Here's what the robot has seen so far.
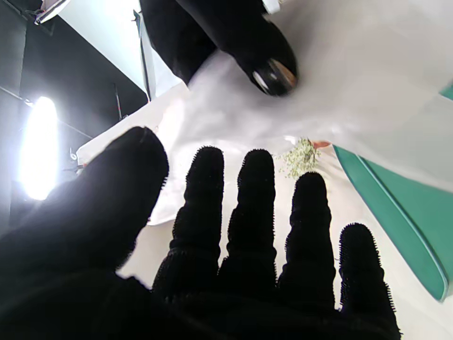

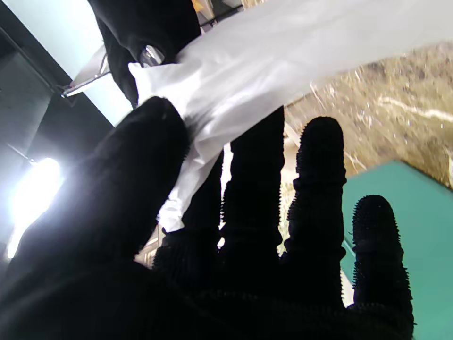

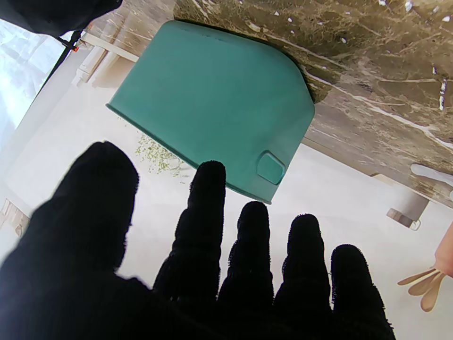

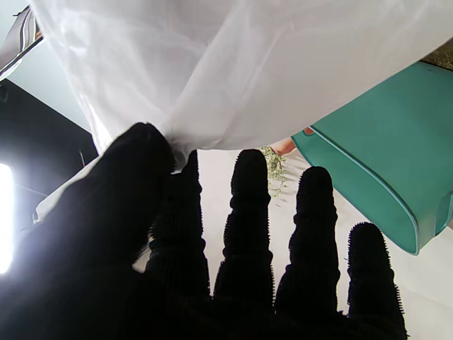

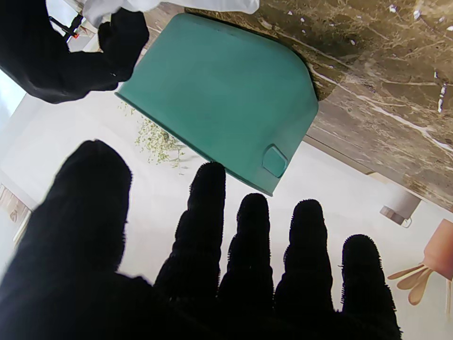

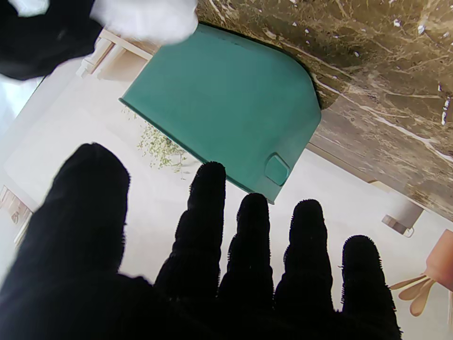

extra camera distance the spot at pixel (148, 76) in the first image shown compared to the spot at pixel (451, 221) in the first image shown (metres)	1.92
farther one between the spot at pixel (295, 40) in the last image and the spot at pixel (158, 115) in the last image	spot at pixel (158, 115) in the last image
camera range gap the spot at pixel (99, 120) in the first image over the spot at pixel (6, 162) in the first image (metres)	0.81
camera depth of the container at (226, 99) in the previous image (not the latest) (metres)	0.27
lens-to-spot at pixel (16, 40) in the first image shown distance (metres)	2.79
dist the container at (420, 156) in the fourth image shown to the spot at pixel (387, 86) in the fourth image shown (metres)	0.10
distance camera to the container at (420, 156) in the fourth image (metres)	0.23
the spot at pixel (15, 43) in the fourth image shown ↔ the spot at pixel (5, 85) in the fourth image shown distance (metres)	1.73
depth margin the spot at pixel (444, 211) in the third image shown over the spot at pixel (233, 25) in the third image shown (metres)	0.23
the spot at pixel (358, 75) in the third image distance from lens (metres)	0.23
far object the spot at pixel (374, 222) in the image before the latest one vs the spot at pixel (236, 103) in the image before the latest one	spot at pixel (374, 222) in the image before the latest one
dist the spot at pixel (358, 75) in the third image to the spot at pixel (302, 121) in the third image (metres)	0.10
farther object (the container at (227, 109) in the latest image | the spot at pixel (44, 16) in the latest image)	container at (227, 109) in the latest image
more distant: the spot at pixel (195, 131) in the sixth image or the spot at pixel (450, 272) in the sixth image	spot at pixel (450, 272) in the sixth image
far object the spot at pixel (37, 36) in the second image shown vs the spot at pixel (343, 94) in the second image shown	spot at pixel (37, 36) in the second image shown
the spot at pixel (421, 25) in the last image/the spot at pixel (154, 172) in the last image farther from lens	spot at pixel (154, 172) in the last image
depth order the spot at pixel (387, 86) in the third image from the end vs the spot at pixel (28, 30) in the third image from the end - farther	spot at pixel (28, 30) in the third image from the end
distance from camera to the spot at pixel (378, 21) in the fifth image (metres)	0.18
